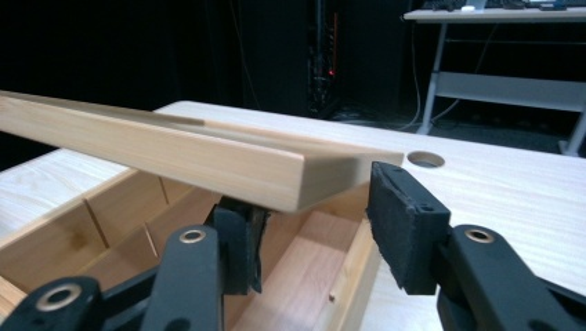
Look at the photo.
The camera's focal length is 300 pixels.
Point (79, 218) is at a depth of 0.23 m.
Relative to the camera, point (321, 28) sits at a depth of 2.01 m.
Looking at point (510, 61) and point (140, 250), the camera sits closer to point (140, 250).
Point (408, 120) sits 2.20 m from the camera.
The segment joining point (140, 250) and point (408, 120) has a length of 2.25 m.
